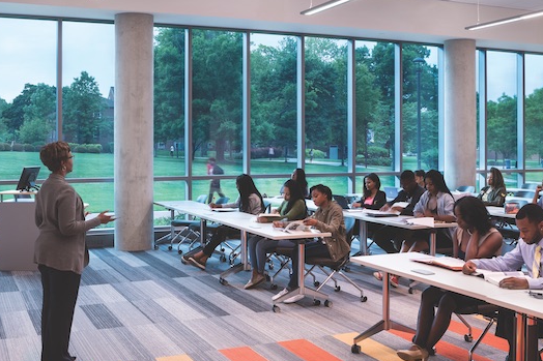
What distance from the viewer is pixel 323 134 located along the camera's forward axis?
1277cm

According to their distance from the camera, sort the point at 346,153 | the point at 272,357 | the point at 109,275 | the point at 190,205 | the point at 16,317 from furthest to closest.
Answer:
1. the point at 346,153
2. the point at 190,205
3. the point at 109,275
4. the point at 16,317
5. the point at 272,357

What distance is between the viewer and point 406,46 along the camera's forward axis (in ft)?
44.3

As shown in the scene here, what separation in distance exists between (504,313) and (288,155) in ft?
27.1

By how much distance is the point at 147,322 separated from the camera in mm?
6340

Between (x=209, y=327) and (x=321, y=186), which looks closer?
(x=209, y=327)

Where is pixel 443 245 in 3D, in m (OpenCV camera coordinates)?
(2.07, 0.79, 8.05)

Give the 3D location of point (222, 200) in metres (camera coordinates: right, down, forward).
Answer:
(-0.82, 0.33, 11.15)

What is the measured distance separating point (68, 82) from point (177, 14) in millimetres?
2117

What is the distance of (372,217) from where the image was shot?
8575mm

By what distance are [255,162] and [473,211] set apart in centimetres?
731

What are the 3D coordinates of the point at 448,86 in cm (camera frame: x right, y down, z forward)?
(350, -186, 1328)

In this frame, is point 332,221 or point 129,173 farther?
point 129,173

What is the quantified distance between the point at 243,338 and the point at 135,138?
5610mm

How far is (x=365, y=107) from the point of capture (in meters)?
13.1

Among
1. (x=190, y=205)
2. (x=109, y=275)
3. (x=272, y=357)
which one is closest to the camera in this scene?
(x=272, y=357)

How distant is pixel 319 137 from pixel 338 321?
6.77 meters

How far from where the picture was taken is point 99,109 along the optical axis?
11.2 m

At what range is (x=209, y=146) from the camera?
11.9 m

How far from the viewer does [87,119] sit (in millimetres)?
11101

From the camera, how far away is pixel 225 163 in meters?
12.0

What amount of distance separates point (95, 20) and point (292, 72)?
143 inches

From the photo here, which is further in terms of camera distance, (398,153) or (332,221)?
(398,153)
